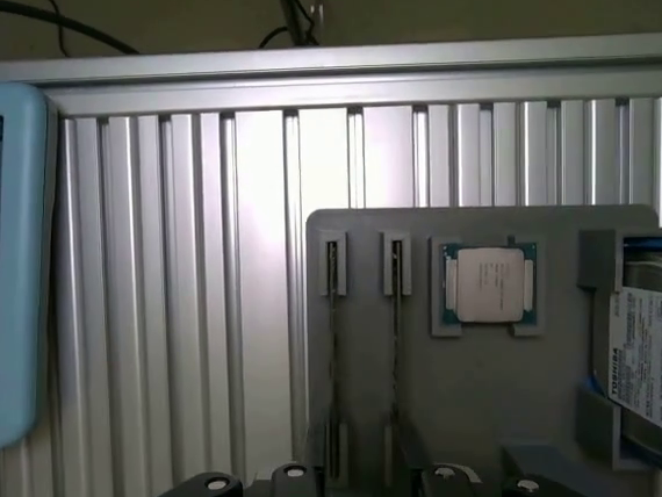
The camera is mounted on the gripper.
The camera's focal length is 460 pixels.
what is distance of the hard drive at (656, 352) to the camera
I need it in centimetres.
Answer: About 20.9 cm.
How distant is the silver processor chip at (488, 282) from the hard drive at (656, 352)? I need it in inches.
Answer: About 3.3 in.
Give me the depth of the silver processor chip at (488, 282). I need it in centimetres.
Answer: About 25.9 cm.
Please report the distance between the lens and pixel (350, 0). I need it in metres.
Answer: About 1.146 m.
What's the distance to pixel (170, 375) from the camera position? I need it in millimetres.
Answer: About 290 mm.
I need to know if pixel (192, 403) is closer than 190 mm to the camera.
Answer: No.
